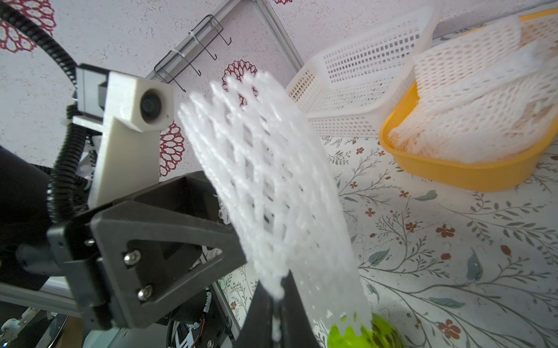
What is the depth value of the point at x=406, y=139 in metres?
0.279 m.
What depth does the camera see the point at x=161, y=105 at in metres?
0.131 m.
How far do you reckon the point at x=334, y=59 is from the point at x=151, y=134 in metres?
0.572 m.
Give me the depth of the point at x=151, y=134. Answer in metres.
0.140 m.
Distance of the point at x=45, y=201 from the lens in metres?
0.116 m.
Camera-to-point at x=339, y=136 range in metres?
0.459 m.
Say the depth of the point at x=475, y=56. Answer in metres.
0.246 m.
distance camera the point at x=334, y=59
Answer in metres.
0.567 m.
